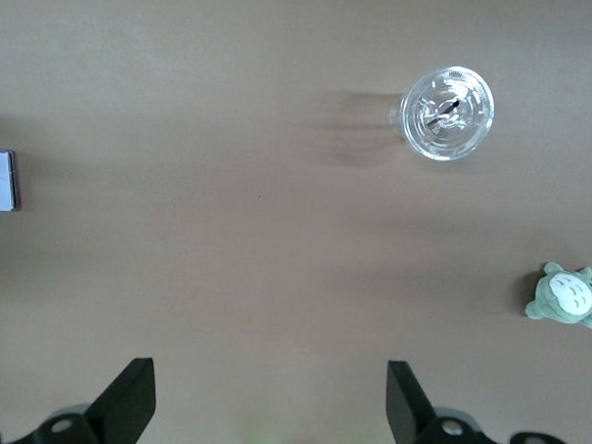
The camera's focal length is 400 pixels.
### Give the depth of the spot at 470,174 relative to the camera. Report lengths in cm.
58.0

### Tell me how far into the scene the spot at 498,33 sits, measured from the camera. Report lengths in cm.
53.4

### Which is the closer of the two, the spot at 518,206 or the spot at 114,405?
spot at 114,405

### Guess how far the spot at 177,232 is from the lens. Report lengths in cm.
59.4

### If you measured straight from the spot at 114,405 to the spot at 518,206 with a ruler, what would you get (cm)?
62.1

